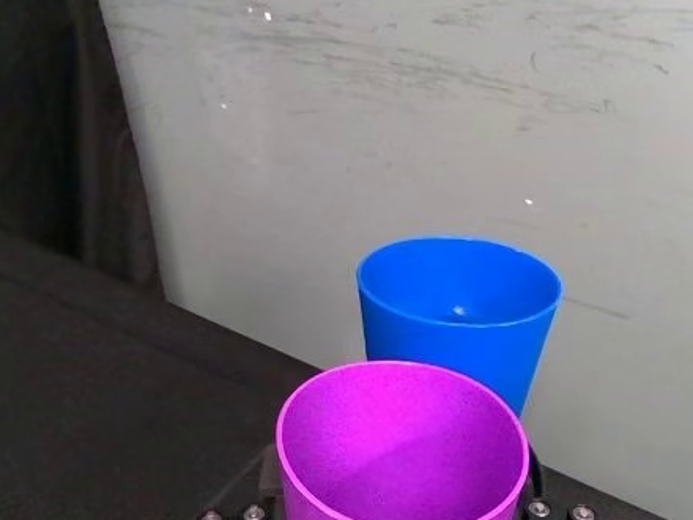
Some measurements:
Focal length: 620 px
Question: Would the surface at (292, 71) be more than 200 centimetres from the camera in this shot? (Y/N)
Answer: N

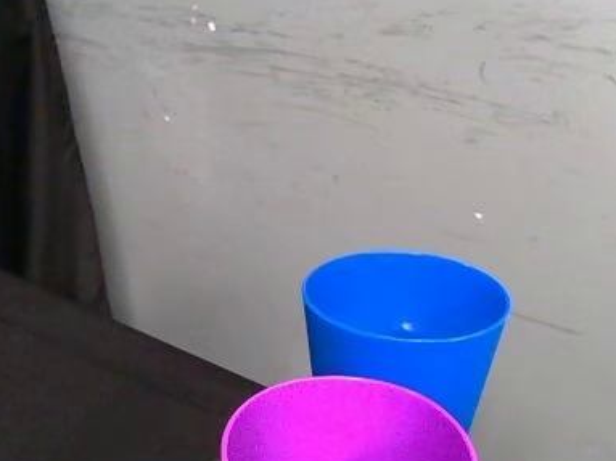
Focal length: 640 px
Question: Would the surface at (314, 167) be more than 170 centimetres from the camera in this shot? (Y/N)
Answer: N

